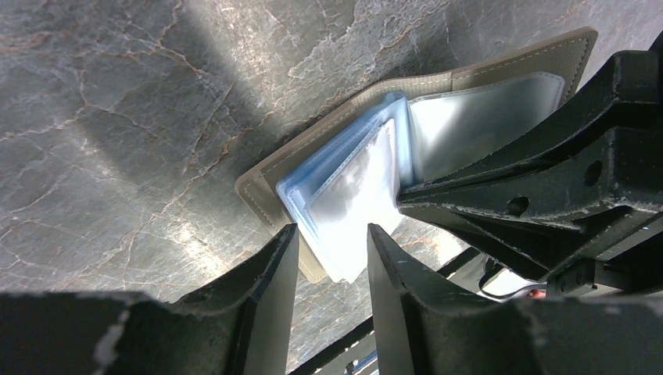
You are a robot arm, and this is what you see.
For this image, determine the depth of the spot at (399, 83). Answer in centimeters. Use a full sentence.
The estimated depth of the spot at (399, 83) from the camera is 14.3 cm.
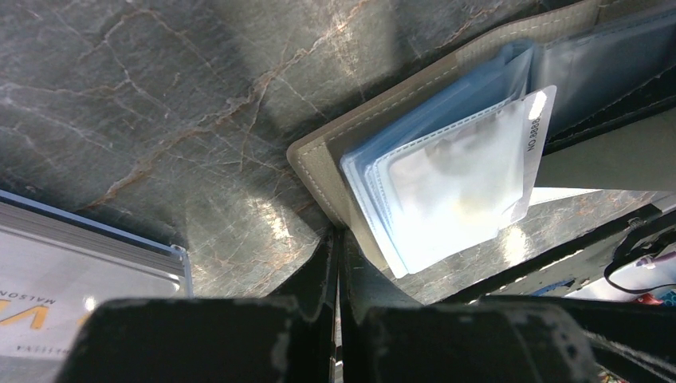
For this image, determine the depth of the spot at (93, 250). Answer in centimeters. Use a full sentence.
The estimated depth of the spot at (93, 250) from the camera is 9.4 cm.
